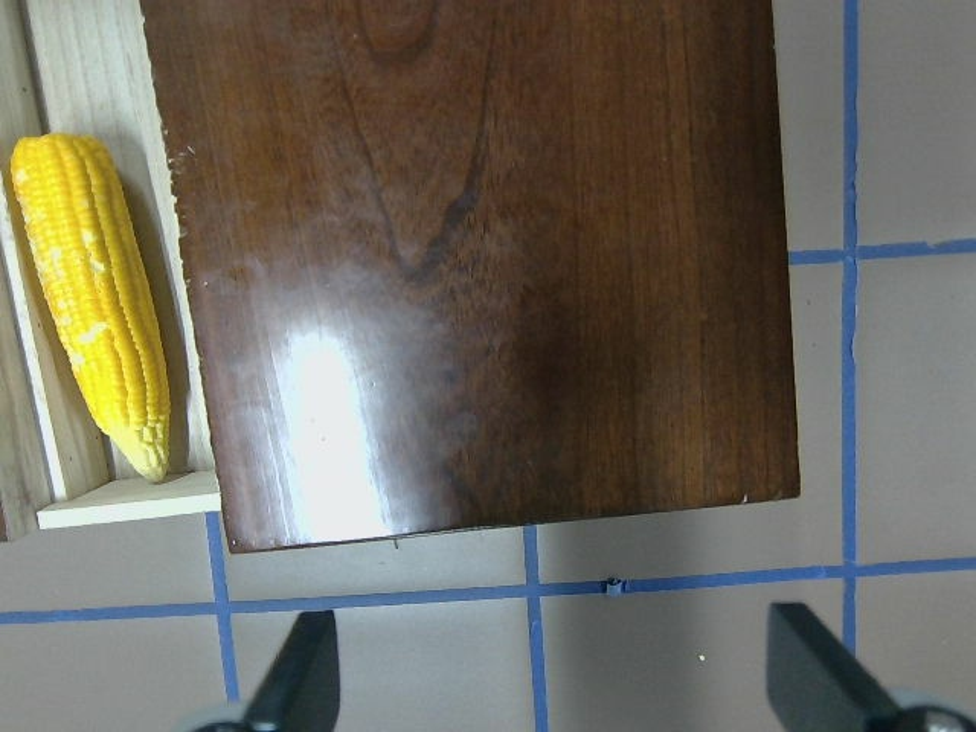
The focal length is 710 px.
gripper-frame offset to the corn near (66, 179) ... 23.0 centimetres left, 13.2 centimetres up and 21.3 centimetres forward
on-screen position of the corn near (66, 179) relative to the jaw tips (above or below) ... above
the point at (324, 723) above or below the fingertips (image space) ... below
